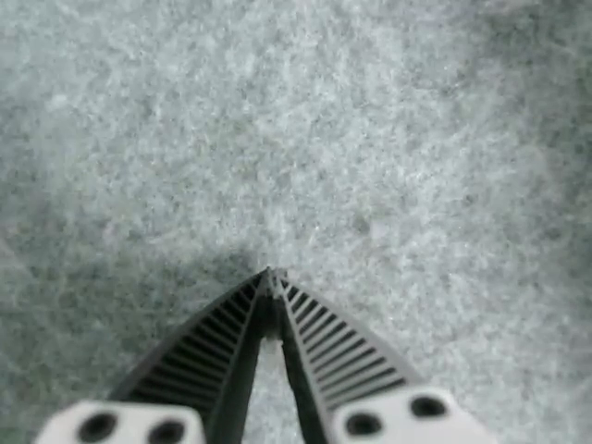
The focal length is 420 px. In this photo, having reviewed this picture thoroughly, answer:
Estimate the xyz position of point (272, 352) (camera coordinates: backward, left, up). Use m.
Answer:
(-0.139, 0.008, -0.043)

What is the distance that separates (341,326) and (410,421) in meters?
0.034

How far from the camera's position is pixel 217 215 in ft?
0.470

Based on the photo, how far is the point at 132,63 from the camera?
5.84 inches

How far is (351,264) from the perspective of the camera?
14.1 cm

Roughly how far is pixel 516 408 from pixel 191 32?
0.168 m

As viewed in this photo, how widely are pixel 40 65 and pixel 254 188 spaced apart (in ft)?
0.292

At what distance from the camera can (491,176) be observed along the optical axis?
0.468 feet

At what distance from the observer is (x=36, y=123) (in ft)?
0.483

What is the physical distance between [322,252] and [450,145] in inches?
2.27

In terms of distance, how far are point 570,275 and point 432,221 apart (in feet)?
0.159

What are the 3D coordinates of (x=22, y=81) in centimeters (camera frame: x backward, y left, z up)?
(-14.9, 9.7, 5.0)

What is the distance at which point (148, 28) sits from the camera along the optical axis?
149mm

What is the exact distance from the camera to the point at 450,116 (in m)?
0.145

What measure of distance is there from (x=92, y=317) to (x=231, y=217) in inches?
2.27

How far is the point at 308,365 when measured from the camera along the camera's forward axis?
88mm

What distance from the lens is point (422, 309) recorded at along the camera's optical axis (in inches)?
5.48

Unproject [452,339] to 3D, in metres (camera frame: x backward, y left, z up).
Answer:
(-0.138, -0.052, -0.039)
